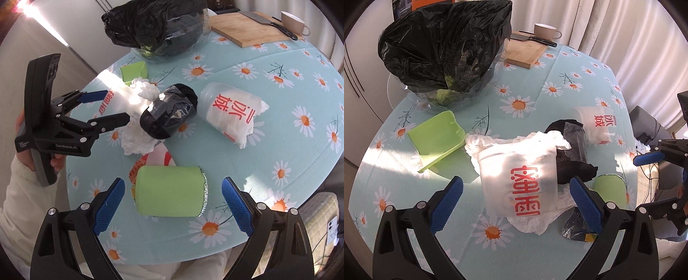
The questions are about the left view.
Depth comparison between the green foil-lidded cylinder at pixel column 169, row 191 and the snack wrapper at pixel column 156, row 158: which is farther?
the snack wrapper
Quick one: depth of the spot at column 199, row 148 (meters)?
0.196 meters
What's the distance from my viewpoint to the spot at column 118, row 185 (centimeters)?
10.2 centimeters
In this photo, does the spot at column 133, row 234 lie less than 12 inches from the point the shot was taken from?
yes
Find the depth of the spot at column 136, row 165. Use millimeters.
173 millimeters
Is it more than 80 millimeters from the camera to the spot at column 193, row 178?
yes
